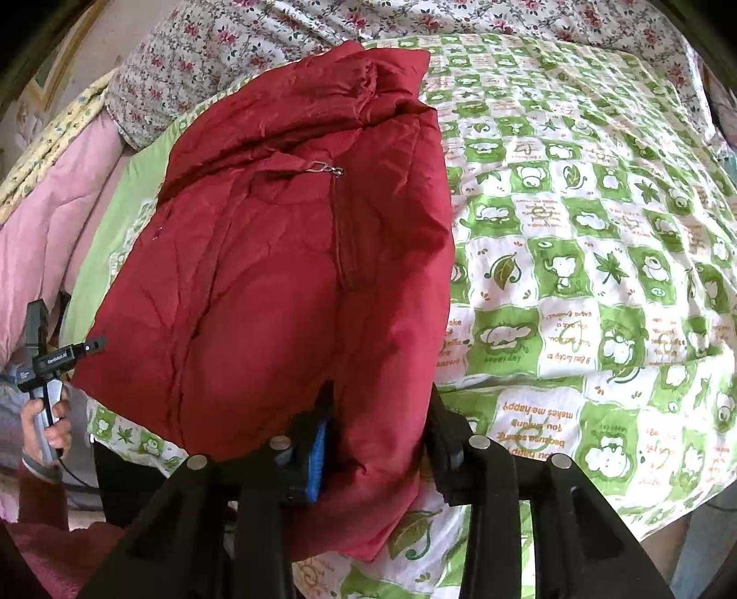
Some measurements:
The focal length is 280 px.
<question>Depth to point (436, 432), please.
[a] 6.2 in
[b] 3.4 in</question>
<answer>b</answer>
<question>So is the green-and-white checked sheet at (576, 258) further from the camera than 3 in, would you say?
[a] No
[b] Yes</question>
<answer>b</answer>
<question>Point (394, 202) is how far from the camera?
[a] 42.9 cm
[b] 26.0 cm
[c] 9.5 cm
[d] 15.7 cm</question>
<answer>d</answer>
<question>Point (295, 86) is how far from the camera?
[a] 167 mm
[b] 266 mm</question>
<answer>b</answer>
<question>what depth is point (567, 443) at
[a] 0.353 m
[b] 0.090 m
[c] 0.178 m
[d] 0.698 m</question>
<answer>b</answer>
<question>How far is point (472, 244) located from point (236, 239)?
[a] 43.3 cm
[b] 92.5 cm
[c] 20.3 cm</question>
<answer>c</answer>
